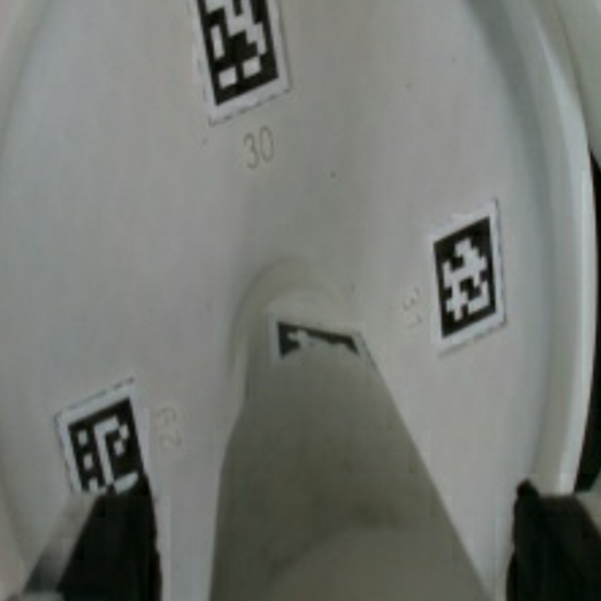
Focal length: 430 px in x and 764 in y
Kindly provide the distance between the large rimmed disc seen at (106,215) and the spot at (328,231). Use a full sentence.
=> A straight line from the large rimmed disc seen at (106,215) to the spot at (328,231) would be 69 mm long.
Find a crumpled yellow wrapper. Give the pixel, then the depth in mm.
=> No crumpled yellow wrapper in view, so I can't say.
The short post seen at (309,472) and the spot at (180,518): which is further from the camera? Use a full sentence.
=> Comparing the spot at (180,518) and the short post seen at (309,472), the more distant object is the spot at (180,518).
